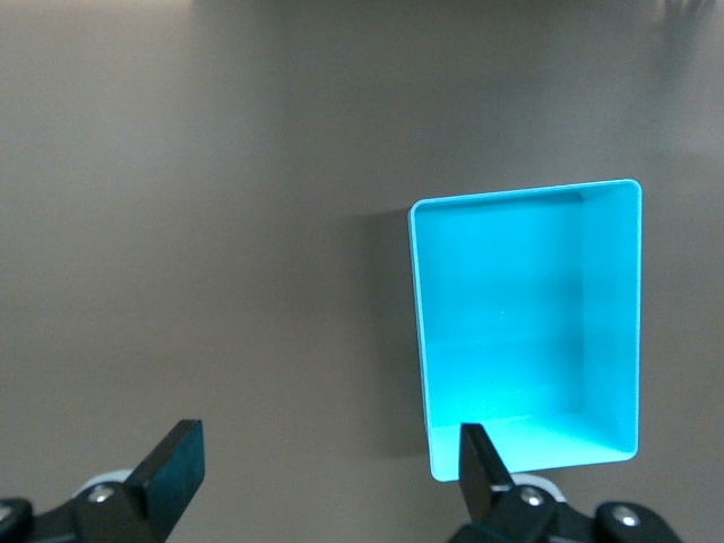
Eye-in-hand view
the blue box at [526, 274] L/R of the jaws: right
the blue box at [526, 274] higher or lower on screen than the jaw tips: higher
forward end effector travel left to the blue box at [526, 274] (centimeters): 38.7
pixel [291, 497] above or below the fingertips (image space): below
